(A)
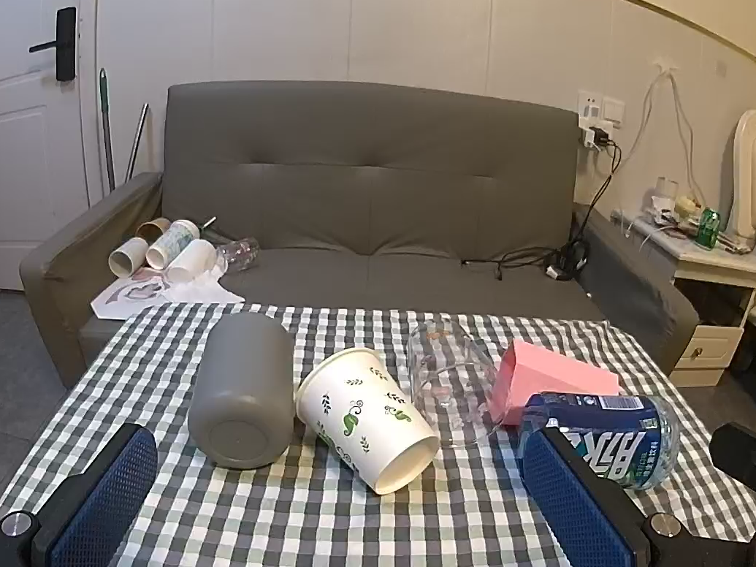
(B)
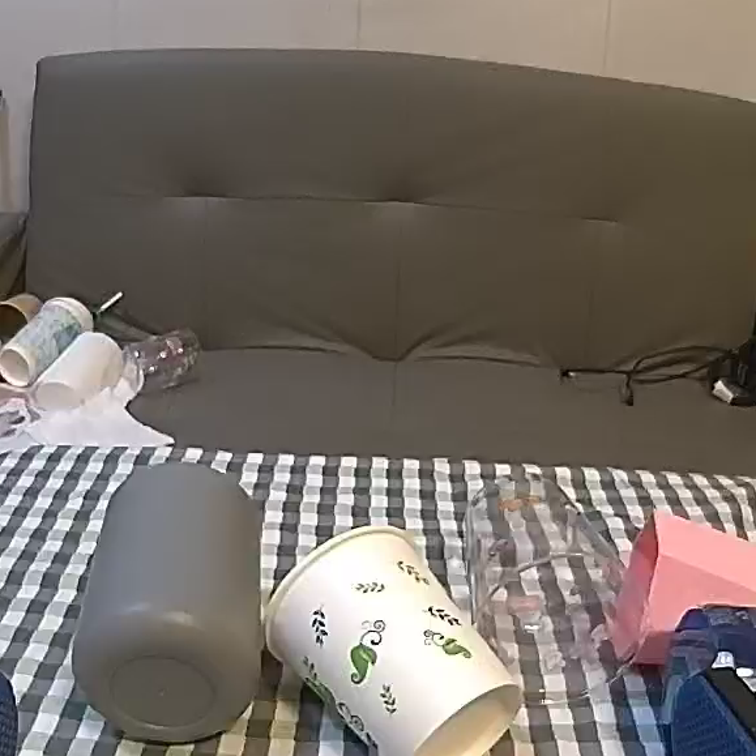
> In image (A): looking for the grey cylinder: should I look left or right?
left
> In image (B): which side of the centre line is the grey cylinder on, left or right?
left
